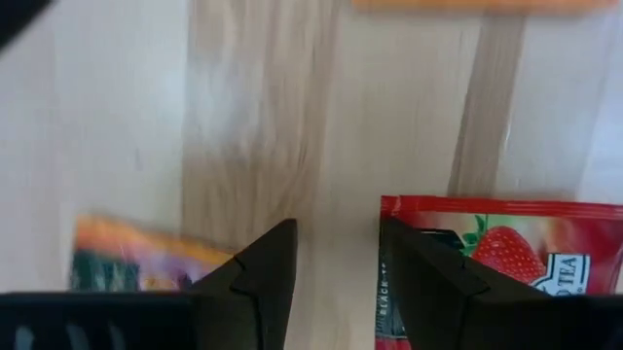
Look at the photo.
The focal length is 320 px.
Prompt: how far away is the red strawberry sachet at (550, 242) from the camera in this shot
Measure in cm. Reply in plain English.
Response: Somewhere near 10 centimetres.

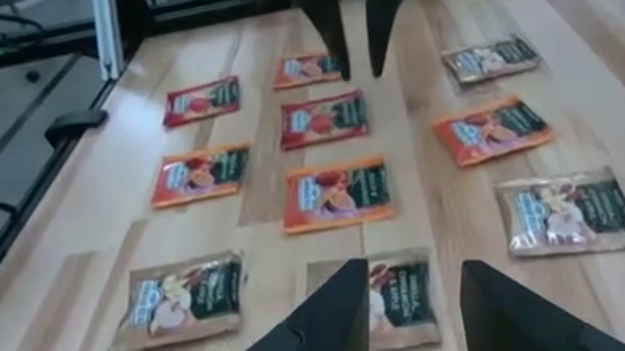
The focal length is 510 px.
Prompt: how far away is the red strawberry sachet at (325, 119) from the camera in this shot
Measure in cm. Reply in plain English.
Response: Somewhere near 44 centimetres.

